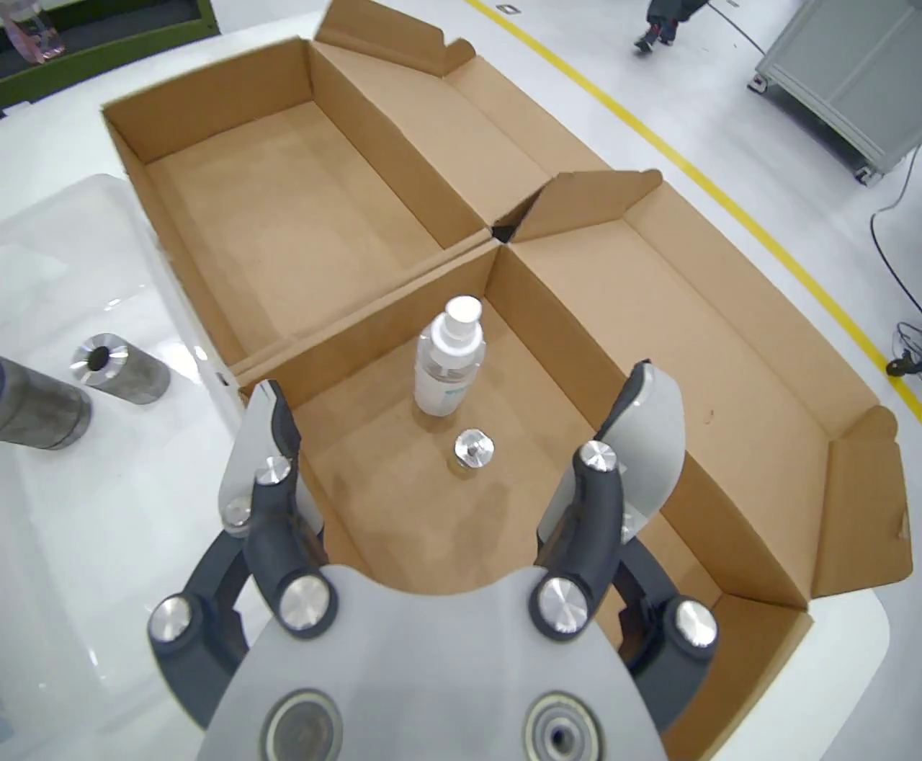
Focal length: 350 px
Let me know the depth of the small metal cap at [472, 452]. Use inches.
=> Approx. 9.9 in
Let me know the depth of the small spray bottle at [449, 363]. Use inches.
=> Approx. 7.1 in
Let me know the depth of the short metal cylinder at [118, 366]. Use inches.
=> Approx. 8.6 in
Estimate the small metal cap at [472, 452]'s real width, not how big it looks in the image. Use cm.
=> Approx. 3.0 cm
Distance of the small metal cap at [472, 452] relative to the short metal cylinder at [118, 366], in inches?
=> Approx. 9.7 in
